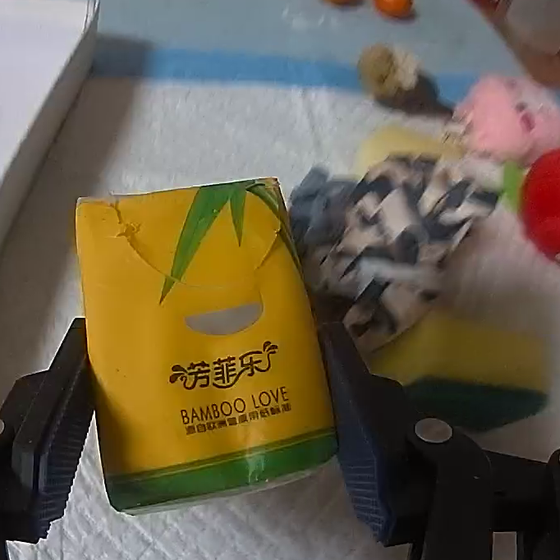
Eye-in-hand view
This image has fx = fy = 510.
For my lab report, what is the width of the yellow tissue pack located at (205,335)?
Options: 9.5 cm | 18.7 cm | 36.5 cm | 4.9 cm
4.9 cm
What distance separates the yellow tissue pack located at (205,335) from the camera?
Options: 14.9 cm | 32.7 cm | 10.1 cm | 22.1 cm
10.1 cm
